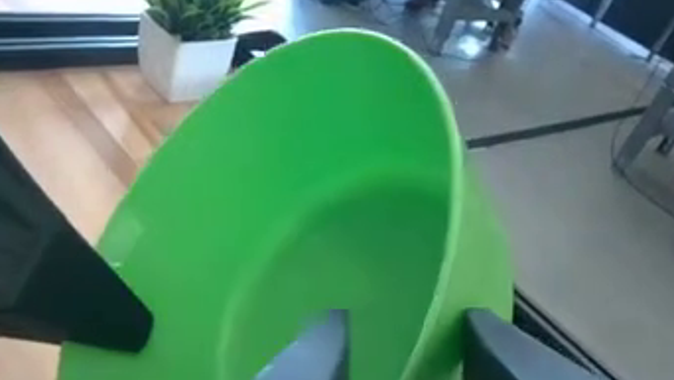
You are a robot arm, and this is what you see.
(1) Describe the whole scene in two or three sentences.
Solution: A bright green, empty container fills much of the view, tilted so its inside is showing, with dark and grey gripper parts at the edges of the photo. Behind it, a leafy plant in a white pot stands on a wooden surface. Beyond that is a grey floor with some blurry equipment and cables.
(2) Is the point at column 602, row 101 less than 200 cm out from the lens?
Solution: no
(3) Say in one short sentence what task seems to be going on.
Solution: The gripper seems to be picking up or moving a green container.
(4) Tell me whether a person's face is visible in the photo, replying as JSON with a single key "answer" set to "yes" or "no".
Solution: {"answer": "no"}
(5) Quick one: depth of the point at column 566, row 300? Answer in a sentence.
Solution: The estimated depth of the point at column 566, row 300 from the camera is 211.4 cm.
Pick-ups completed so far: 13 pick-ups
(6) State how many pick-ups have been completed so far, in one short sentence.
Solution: So far, 13 pick-ups have been completed.
